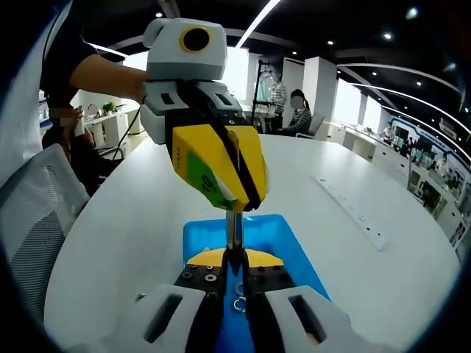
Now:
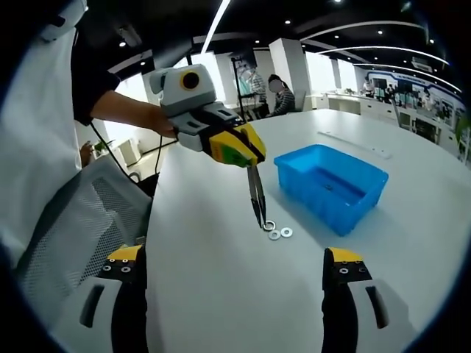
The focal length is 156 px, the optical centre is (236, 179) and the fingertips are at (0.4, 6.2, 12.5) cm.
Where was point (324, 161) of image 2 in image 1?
[279, 241]
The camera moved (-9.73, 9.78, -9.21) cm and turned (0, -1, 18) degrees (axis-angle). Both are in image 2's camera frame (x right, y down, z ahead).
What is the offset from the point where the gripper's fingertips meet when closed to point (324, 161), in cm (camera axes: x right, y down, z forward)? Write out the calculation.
In image 1: (279, 241)
Lens distortion: too large to triangulate
Depth ≈ 27.8 cm
Right of the camera ≈ 17.9 cm
Down from the camera ≈ -3.7 cm
From the fingertips = (right, down, depth) - fingertips = (17.9, -3.7, 27.8) - (0.4, 6.2, 12.5) = (17.5, -9.9, 15.3) cm
Would closing now pinch that exact spot? no
